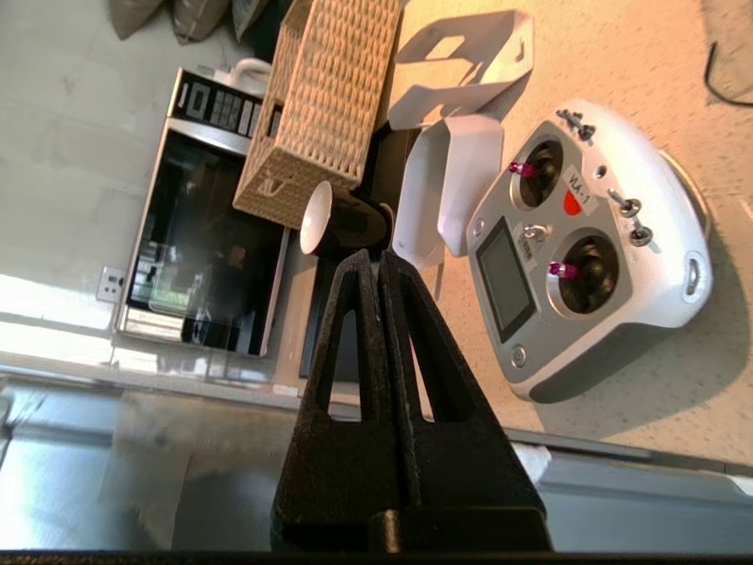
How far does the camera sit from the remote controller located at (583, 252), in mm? 295
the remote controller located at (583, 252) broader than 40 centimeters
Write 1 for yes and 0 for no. 0
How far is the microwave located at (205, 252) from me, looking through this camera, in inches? 38.2
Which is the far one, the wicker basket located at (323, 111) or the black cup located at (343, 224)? wicker basket
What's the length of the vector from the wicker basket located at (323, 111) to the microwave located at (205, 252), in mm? 386
